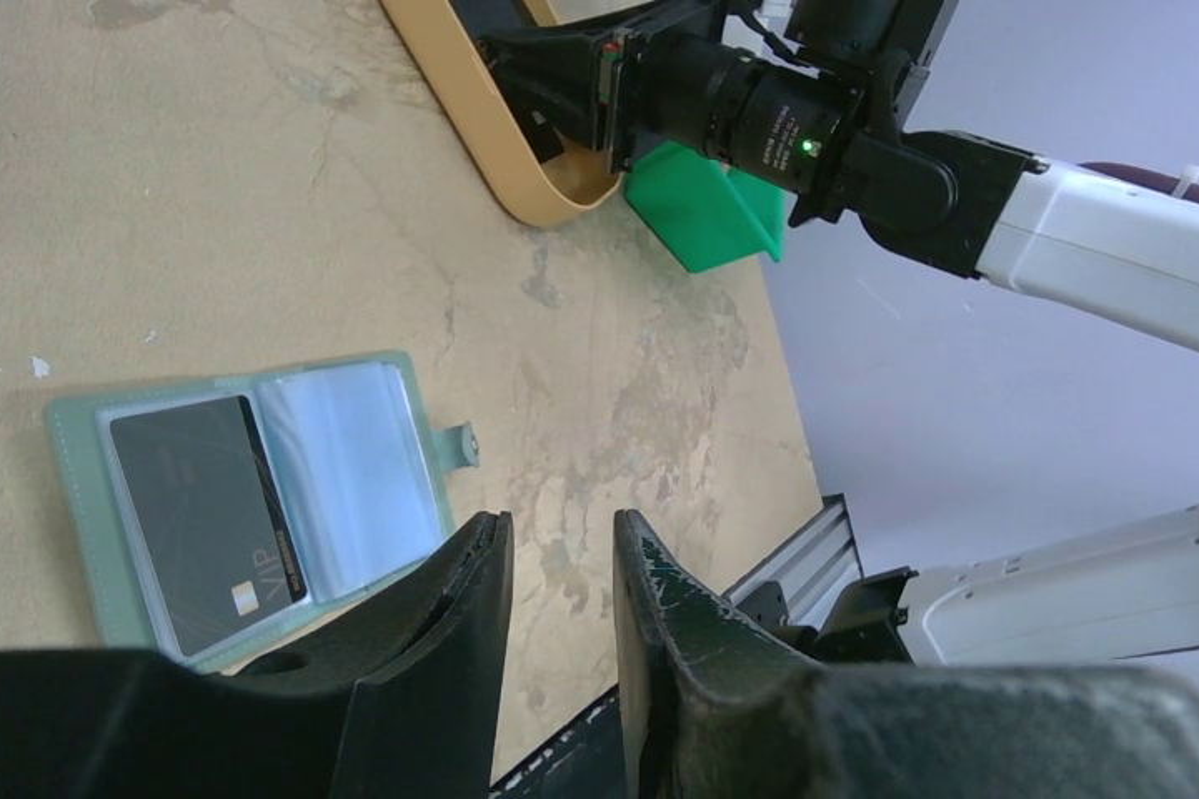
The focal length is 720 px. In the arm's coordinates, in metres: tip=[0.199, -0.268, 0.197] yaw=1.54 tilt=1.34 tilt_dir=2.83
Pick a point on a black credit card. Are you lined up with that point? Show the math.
Black credit card: pixel (192, 461)
Where the gripper would land if lowered straight down: (200, 594)
Gap right in the picture ≈ -0.012 m
Gap up in the picture ≈ 0.046 m
Picture right, in the arm's axes = (cos(yaw), sin(yaw)) = (cos(1.54), sin(1.54)) = (0.031, 1.000)
Picture up, in the arm's axes = (-sin(yaw), cos(yaw)) = (-1.000, 0.031)
Move = gap right × picture right + gap up × picture up = -0.012 × (0.031, 1.000) + 0.046 × (-1.000, 0.031) = (-0.046, -0.011) m
New position = tip + move = (0.199, -0.268) + (-0.046, -0.011) = (0.153, -0.279) m
Length of the move = √((-0.046)² + (-0.011)²) = 0.047 m
Lined up (within 0.02 m)? 0.047 ≥ 0.02, so no
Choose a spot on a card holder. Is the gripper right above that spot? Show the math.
Card holder: pixel (340, 445)
Where the gripper would land if lowered straight down: (200, 594)
Gap right in the picture ≈ 0.044 m
Gap up in the picture ≈ 0.066 m
Picture right, in the arm's axes = (cos(yaw), sin(yaw)) = (cos(1.54), sin(1.54)) = (0.031, 1.000)
Picture up, in the arm's axes = (-sin(yaw), cos(yaw)) = (-1.000, 0.031)
Move = gap right × picture right + gap up × picture up = 0.044 × (0.031, 1.000) + 0.066 × (-1.000, 0.031) = (-0.065, 0.046) m
New position = tip + move = (0.199, -0.268) + (-0.065, 0.046) = (0.134, -0.222) m
Length of the move = √((-0.065)² + 0.046²) = 0.080 m
Lined up (within 0.02 m)? 0.080 ≥ 0.02, so no
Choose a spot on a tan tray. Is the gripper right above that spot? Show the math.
Tan tray: pixel (545, 192)
Where the gripper would land if lowered straight down: (200, 594)
Gap right in the picture ≈ 0.132 m
Gap up in the picture ≈ 0.237 m
Picture right, in the arm's axes = (cos(yaw), sin(yaw)) = (cos(1.54), sin(1.54)) = (0.031, 1.000)
Picture up, in the arm's axes = (-sin(yaw), cos(yaw)) = (-1.000, 0.031)
Move = gap right × picture right + gap up × picture up = 0.132 × (0.031, 1.000) + 0.237 × (-1.000, 0.031) = (-0.233, 0.139) m
New position = tip + move = (0.199, -0.268) + (-0.233, 0.139) = (-0.034, -0.129) m
Length of the move = √((-0.233)² + 0.139²) = 0.271 m
Lined up (within 0.02 m)? 0.271 ≥ 0.02, so no
